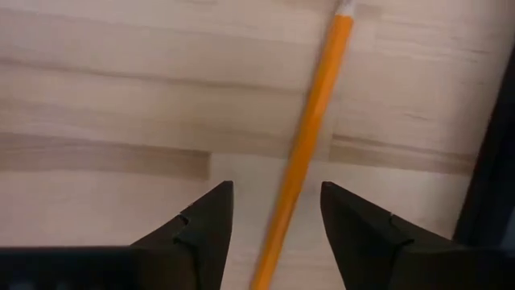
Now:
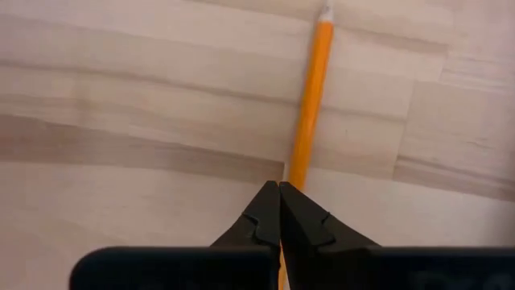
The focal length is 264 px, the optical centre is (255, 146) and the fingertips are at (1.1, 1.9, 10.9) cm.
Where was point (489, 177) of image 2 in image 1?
[426, 150]
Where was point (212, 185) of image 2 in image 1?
[142, 182]
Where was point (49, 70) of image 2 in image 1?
out of view
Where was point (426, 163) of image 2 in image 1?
[361, 141]
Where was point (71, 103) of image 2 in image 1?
out of view
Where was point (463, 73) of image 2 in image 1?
[397, 39]
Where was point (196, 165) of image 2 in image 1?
[124, 163]
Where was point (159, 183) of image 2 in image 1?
[87, 184]
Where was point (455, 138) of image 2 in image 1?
[392, 111]
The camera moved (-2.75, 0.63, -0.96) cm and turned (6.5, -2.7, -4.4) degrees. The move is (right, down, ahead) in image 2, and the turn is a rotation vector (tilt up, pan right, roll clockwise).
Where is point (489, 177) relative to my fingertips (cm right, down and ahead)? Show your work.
Match in image 1: (426, 150)
Lens distortion: small
Corrected for the turn = (426, 150) rotated by (-6.5, 2.7, 4.4) degrees = (444, 195)
Parallax in x = 444 - 489 = -45 px
Pixels from centre = 444 - 255 = 189 px
Depth = (focal length * move right - pixels from centre * move ahead) / parallax = (264 * (-2.75) - 189 * (-0.96)) / (-45) = (-726 - (-181.44)) / (-45) = -544.56 / (-45) = 12.1 cm
Right of the camera: about 10.9 cm
Down from the camera: about 1.4 cm
Offset = (right, down, depth) - fingertips = (10.9, 1.4, 12.1) - (1.1, 1.9, 10.9) = (9.8, -0.5, 1.2) cm
Between the fingers? no
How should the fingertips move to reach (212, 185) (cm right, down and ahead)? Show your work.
Match in image 1: (142, 182)
Lens distortion: small
Corrected for the turn = (142, 182) rotated by (-6.5, 2.7, 4.4) degrees = (151, 204)
Parallax in x = 151 - 212 = -61 px
Pixels from centre = 151 - 255 = -104 px
Depth = (focal length * move right - pixels from centre * move ahead) / parallax = (264 * (-2.75) - (-104) * (-0.96)) / (-61) = (-726 - 99.84) / (-61) = -825.84 / (-61) = 13.5 cm
Right of the camera = (x - centre x) * depth / focal length = (212 - 255) * 13.5 / 264 = -2.2 cm
Down from the camera = (y - centre y) * depth / focal length = (185 - 146) * 13.5 / 264 = 2.0 cm
Offset = (right, down, depth) - fingertips = (-2.2, 2.0, 13.5) - (1.1, 1.9, 10.9) = (-3.3, 0.1, 2.6) cm
Between the fingers? no
